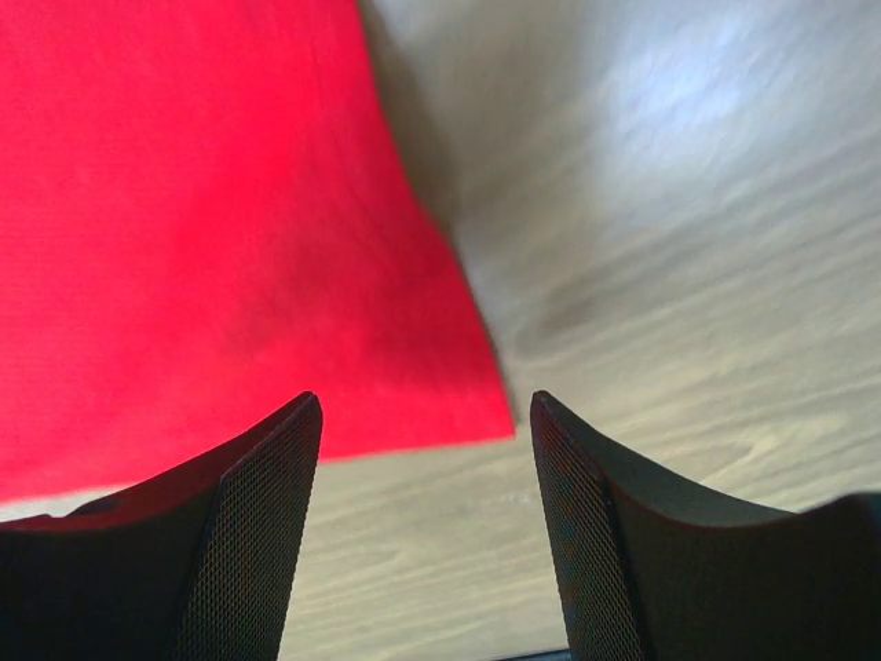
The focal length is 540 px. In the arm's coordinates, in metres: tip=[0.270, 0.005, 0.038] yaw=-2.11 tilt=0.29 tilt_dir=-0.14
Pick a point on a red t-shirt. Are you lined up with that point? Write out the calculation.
Red t-shirt: pixel (207, 234)
Spot straight below the gripper: (434, 346)
Error right in the picture ≈ -0.065 m
Error up in the picture ≈ 0.037 m
Picture right, in the arm's axes = (cos(yaw), sin(yaw)) = (cos(-2.11), sin(-2.11)) = (-0.513, -0.858)
Picture up, in the arm's axes = (-sin(yaw), cos(yaw)) = (0.858, -0.513)
Move = error right × picture right + error up × picture up = -0.065 × (-0.513, -0.858) + 0.037 × (0.858, -0.513) = (0.065, 0.037) m
New position = tip + move = (0.270, 0.005) + (0.065, 0.037) = (0.335, 0.042) m
Distance to move = √(0.065² + 0.037²) = 0.075 m
Lined up (within 0.02 m)? 0.075 ≥ 0.02, so no
